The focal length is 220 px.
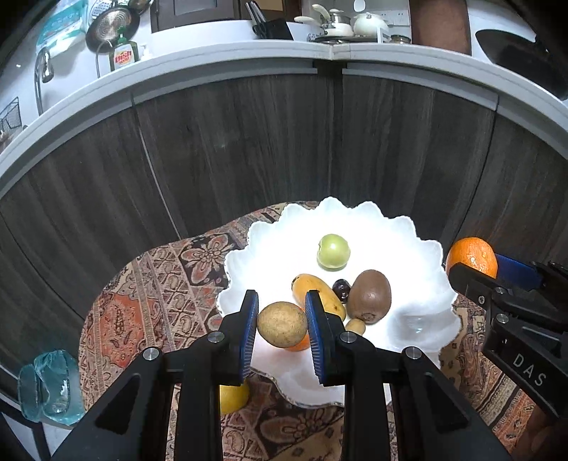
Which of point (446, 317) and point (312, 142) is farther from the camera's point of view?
point (312, 142)

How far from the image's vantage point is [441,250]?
23.5cm

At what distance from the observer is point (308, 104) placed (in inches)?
17.40

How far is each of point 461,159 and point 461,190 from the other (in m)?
0.057

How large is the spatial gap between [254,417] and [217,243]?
0.281 m

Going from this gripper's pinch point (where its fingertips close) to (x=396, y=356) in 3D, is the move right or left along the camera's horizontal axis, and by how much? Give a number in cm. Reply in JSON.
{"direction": "right", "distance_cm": 4.3}

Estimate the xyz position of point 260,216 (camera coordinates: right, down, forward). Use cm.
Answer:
(-4.1, -4.7, 42.2)

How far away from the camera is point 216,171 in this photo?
1.410ft

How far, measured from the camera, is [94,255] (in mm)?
355

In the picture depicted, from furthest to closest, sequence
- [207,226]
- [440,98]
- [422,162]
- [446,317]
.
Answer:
[207,226], [422,162], [440,98], [446,317]

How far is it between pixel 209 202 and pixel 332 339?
1.457 ft

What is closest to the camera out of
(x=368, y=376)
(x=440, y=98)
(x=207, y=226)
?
(x=368, y=376)

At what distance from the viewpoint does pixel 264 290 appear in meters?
0.280

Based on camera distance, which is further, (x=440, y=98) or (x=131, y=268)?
(x=131, y=268)

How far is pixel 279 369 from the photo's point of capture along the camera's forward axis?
18.3cm

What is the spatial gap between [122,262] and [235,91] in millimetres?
448

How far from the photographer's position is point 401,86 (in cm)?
28.6

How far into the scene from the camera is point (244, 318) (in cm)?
9.1

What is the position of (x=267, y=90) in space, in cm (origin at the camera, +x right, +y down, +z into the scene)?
(-2.9, -31.3, 37.5)

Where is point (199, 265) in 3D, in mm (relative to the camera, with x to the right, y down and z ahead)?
(-133, 40, 335)

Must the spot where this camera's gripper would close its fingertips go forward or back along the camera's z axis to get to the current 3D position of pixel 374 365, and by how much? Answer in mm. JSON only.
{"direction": "back", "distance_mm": 72}

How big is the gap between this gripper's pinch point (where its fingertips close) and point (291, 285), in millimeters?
128

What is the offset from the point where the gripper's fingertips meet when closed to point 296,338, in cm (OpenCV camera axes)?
(0.8, 1.3, -3.1)

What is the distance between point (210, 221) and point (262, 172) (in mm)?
166

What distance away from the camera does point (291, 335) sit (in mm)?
98

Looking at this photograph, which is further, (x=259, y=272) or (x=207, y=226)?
(x=207, y=226)

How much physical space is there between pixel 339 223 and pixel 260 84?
32.2 centimetres
